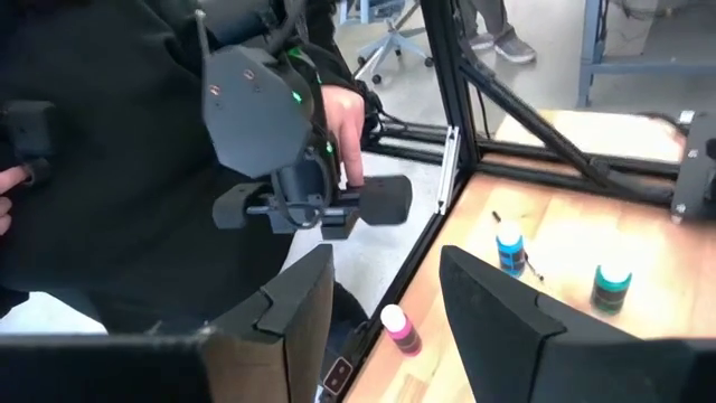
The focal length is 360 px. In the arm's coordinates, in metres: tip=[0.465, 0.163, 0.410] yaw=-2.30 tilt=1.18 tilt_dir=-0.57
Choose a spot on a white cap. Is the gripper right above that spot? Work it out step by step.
White cap: at (394, 319)
Going straight down, the gripper lands: below the picture
Offset right in the picture ≈ -0.084 m
Offset up in the picture ≈ 0.149 m
Picture right, in the arm's axes = (cos(yaw), sin(yaw)) = (cos(-2.30), sin(-2.30)) = (-0.666, -0.746)
Picture up, in the arm's axes = (-sin(yaw), cos(yaw)) = (0.746, -0.666)
Move = offset right × picture right + offset up × picture up = -0.084 × (-0.666, -0.746) + 0.149 × (0.746, -0.666) = (0.167, -0.037) m
New position = tip + move = (0.465, 0.163) + (0.167, -0.037) = (0.632, 0.126) m
Length of the move = √(0.167² + (-0.037)²) = 0.171 m
Lined up (within 0.02 m)? 0.171 ≥ 0.02, so no
